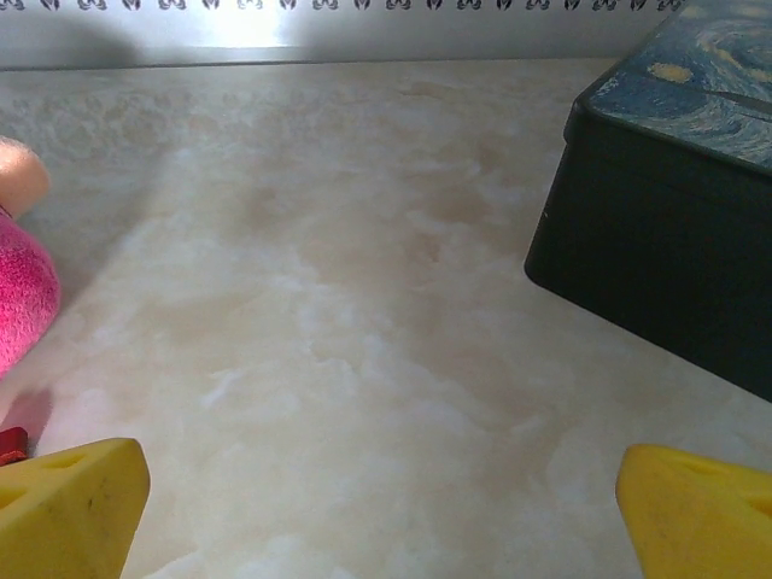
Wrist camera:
Relative to the gripper, the pink toy is on the left.
The pink toy appears at a camera distance of 166 mm.
